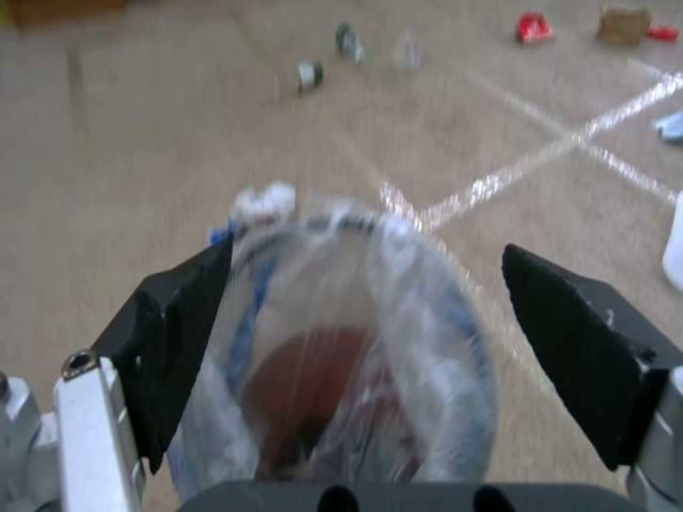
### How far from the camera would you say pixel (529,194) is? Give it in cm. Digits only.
78.7

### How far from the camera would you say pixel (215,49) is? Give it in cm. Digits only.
126.9

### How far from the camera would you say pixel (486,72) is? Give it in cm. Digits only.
115.8

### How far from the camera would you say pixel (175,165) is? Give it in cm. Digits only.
84.9

